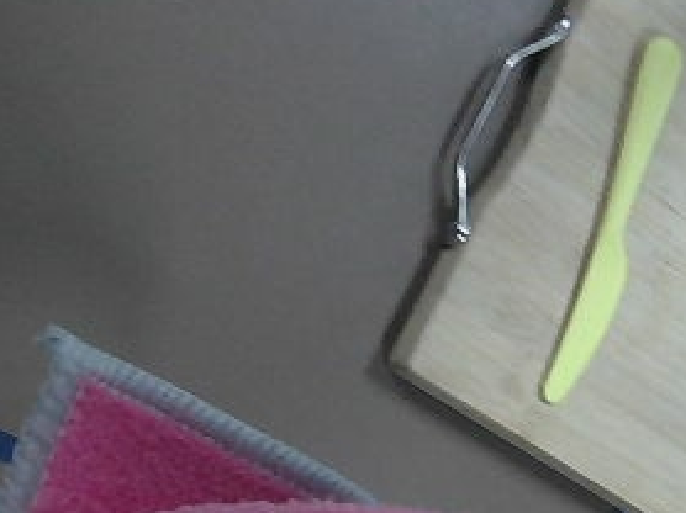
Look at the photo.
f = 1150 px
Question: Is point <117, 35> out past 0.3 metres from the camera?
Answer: yes

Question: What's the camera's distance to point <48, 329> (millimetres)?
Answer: approx. 400 millimetres

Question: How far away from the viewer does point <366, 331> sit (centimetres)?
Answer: approx. 46.6 centimetres

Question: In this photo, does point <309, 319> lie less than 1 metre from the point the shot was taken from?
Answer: yes

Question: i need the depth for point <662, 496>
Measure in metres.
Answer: approx. 0.535 metres

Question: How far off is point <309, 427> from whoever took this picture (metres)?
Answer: approx. 0.455 metres

